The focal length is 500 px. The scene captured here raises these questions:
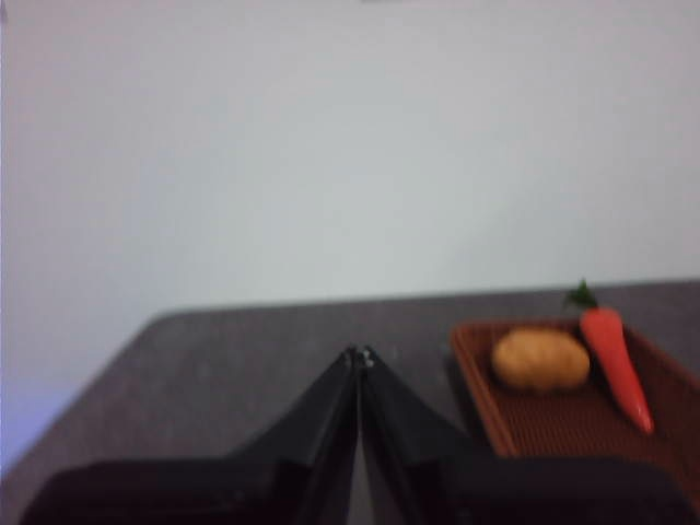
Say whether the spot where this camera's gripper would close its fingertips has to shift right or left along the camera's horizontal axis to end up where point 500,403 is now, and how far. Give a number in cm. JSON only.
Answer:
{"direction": "right", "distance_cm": 14.2}

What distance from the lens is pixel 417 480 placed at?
0.067 metres

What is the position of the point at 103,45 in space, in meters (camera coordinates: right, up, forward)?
(-0.354, 0.304, 0.695)

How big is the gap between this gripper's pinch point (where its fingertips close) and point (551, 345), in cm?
41.7

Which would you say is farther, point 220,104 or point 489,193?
point 489,193

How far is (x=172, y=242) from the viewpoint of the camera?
0.777 m

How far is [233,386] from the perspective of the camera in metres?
0.584

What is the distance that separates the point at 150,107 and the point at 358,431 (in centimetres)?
71.5

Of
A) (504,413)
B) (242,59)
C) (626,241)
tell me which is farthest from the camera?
(626,241)

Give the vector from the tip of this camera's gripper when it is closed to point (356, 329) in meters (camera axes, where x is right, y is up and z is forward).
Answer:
(-0.003, -0.069, 0.582)

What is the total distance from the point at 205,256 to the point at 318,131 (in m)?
0.265

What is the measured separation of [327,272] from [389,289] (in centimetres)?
10.7

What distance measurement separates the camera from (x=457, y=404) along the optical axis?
1.713ft

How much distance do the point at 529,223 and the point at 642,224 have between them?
18.7cm

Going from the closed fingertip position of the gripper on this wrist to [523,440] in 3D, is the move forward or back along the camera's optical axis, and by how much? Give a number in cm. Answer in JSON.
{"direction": "forward", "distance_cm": 30.9}

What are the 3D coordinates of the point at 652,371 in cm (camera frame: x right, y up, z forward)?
(27.7, -10.2, 47.1)

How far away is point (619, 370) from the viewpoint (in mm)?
477

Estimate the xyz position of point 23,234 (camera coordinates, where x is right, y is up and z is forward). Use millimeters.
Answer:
(-509, 44, 760)

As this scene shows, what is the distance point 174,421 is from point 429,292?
17.76 inches

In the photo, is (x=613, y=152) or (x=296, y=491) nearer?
(x=296, y=491)

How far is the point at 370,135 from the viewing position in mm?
746

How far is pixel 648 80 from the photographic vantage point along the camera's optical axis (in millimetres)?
743

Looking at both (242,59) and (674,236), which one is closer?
(242,59)

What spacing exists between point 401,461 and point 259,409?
0.488 m

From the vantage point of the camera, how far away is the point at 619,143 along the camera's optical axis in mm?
768

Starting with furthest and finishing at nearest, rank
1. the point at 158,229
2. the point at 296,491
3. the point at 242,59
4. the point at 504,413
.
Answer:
1. the point at 158,229
2. the point at 242,59
3. the point at 504,413
4. the point at 296,491

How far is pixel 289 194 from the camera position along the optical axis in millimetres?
765
